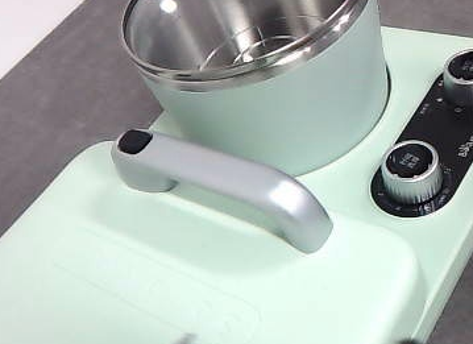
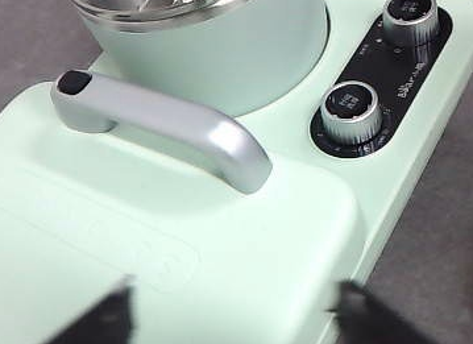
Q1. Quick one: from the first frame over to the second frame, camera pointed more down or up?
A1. down

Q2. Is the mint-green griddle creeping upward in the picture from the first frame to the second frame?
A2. yes

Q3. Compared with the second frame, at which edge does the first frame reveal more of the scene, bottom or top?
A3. top

